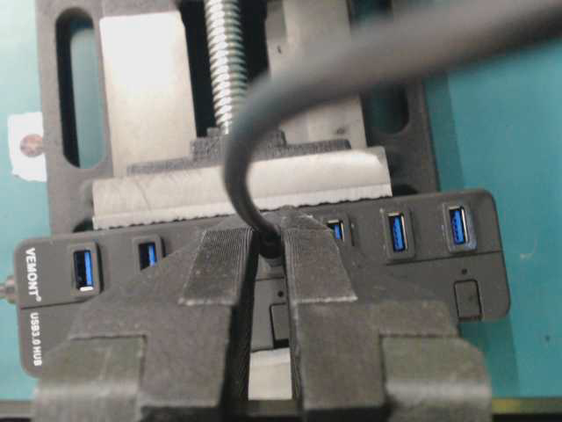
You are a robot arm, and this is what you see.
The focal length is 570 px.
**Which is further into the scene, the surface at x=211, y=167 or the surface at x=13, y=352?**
The surface at x=13, y=352

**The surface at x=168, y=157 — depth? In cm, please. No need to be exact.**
22 centimeters

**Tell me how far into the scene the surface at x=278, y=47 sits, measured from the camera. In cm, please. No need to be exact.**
22 centimeters

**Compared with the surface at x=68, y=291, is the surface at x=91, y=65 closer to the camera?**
No

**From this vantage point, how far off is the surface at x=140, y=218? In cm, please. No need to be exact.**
19 centimeters

